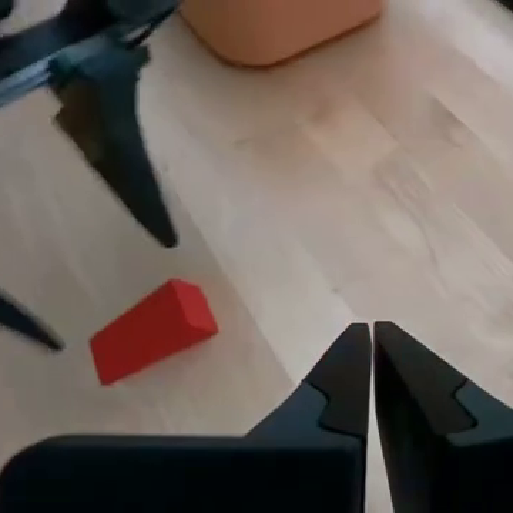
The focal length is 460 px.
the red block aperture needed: 3.0 centimetres.
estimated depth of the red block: 23.0 centimetres.
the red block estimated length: 6.6 centimetres.
